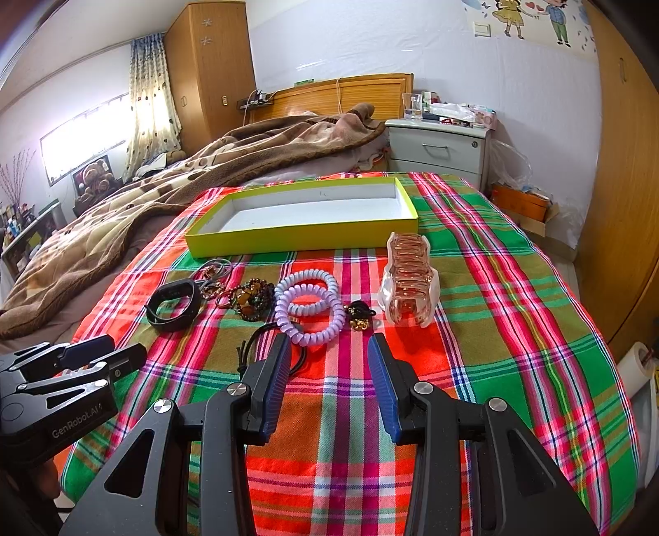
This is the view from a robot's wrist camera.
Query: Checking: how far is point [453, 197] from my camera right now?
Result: 358 mm from the camera.
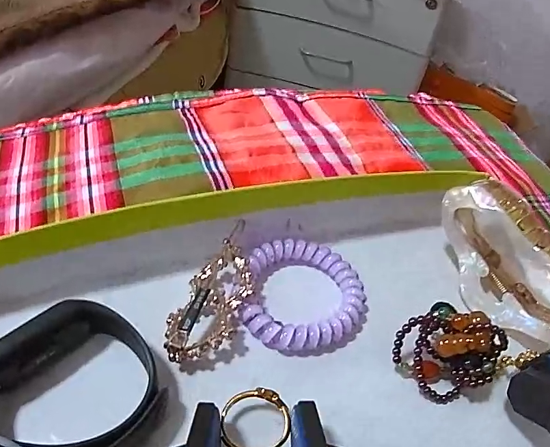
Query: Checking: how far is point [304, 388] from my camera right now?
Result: 136 mm from the camera.
